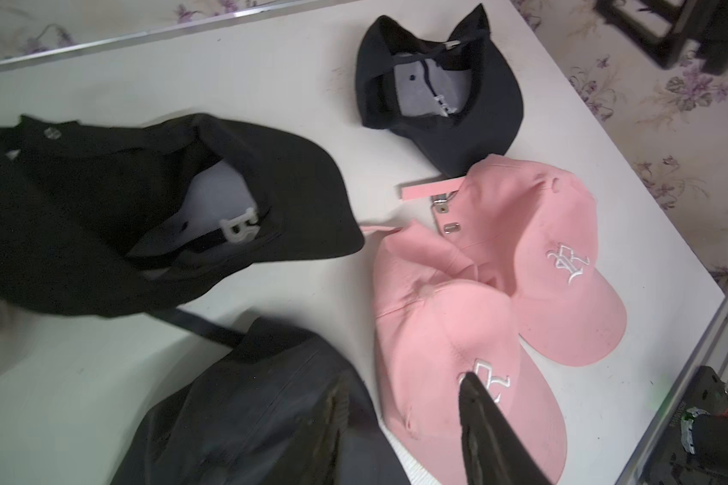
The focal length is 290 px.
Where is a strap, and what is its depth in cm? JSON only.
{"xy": [447, 186], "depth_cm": 37.9}
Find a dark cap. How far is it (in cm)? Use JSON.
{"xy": [435, 91], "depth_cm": 42.7}
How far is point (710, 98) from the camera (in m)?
0.468
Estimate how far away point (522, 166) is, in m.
0.324
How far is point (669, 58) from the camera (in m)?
0.202
